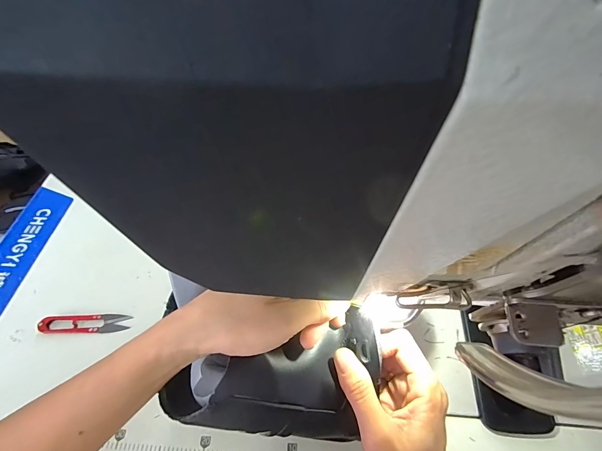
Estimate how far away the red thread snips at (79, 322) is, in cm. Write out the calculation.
Edges: (37, 328), (129, 326)
True size ≈ 12.8 cm
Apparent size = √((129 − 37)² + (328 − 326)²) = 92 px
Focal length ≈ 320 px
Depth = focal length × true size ÷ apparent size = 320 × 12.8 ÷ 92 = 44.5 cm
